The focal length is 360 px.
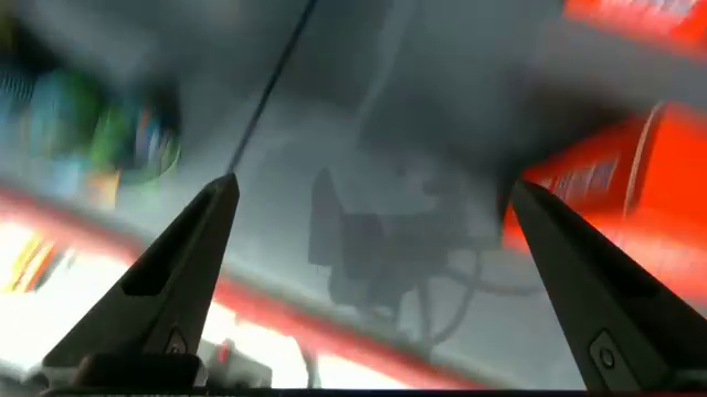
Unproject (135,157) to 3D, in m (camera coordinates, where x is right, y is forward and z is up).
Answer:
(-0.144, 0.239, 0.027)

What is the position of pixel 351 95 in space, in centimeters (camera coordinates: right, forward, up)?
(0.0, 25.4, 7.2)

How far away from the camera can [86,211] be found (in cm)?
23.8

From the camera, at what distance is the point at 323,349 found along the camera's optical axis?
0.219 m

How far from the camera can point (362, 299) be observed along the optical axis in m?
0.222

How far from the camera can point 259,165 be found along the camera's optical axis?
0.786 feet

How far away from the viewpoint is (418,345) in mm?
217

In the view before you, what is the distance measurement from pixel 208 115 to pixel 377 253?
0.486ft

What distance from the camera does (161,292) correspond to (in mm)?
74

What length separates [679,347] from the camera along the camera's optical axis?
64 mm

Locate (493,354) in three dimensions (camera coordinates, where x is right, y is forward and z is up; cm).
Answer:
(8.5, 21.6, -9.4)

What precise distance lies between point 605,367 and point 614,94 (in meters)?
0.257

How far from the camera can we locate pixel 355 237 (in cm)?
23.1

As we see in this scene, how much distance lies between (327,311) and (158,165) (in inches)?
5.79

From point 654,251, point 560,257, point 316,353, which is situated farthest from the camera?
point 316,353

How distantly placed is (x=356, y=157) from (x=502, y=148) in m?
0.101

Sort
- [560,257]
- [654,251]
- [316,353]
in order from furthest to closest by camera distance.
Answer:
[316,353] → [654,251] → [560,257]

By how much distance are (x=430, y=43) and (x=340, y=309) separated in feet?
0.654

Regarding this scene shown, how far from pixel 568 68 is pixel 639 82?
5.4 cm

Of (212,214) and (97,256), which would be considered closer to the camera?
(212,214)

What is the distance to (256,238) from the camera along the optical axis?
0.229 meters

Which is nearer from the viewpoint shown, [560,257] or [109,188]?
[560,257]

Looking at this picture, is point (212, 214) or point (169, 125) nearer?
point (212, 214)
